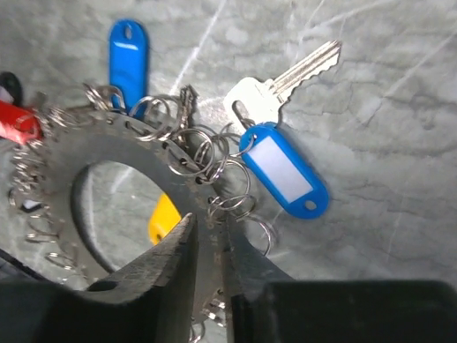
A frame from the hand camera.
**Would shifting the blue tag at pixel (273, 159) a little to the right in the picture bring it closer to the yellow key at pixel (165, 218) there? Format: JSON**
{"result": "no"}

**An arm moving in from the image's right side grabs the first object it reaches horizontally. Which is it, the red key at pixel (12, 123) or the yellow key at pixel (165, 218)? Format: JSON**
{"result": "the yellow key"}

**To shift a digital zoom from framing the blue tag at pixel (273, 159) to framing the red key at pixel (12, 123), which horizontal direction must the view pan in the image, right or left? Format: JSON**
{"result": "left"}

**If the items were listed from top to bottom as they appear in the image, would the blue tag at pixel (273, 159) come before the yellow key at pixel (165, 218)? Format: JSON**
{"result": "yes"}

